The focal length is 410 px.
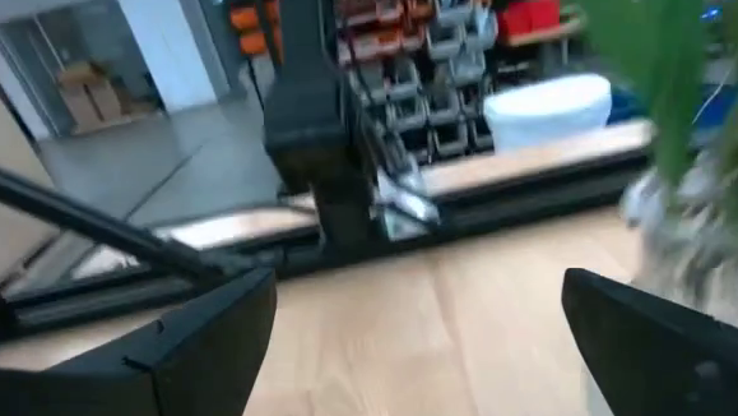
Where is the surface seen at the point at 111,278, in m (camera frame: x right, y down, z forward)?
(-0.260, 0.072, 0.420)

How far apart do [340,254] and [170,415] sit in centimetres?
31.2

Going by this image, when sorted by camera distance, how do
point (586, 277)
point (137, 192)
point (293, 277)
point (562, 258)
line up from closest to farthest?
point (586, 277) < point (562, 258) < point (293, 277) < point (137, 192)

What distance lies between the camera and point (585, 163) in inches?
15.89

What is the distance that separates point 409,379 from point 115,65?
18.075 ft

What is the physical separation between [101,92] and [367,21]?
4262 millimetres

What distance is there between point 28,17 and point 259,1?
398.0cm

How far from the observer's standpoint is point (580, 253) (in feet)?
1.050

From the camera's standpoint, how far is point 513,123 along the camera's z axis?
4.535 ft

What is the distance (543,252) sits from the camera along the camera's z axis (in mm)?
333

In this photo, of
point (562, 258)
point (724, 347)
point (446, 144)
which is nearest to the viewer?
point (724, 347)

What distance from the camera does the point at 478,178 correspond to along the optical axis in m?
0.458

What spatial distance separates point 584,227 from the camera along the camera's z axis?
1.136 feet

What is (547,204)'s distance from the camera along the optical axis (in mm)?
364

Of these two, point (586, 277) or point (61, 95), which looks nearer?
point (586, 277)

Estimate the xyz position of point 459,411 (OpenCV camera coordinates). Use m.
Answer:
(0.051, 0.114, 0.228)

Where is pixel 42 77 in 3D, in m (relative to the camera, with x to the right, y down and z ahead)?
(-3.619, -1.448, 4.657)

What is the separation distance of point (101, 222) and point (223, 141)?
3.721 meters

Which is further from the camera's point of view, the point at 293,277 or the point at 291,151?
the point at 293,277

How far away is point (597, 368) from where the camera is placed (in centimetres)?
9.1

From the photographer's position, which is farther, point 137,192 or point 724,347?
point 137,192

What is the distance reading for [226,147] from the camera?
12.143ft

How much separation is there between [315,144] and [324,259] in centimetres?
11.1
